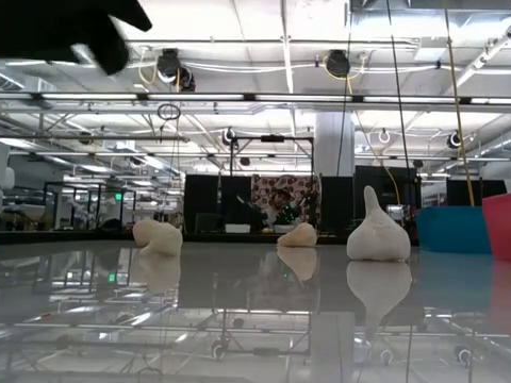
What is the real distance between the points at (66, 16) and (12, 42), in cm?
3.4
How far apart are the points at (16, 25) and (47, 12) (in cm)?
1.8
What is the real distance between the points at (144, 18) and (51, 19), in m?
0.17
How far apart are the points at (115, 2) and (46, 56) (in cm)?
18.1
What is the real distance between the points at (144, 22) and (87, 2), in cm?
14.9
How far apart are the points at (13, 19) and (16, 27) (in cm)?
0.5
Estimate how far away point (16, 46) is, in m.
0.20
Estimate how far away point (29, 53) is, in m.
0.21
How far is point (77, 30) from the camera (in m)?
0.23
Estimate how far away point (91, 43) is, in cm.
25.3
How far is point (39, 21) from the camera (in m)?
0.20
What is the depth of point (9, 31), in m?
0.20
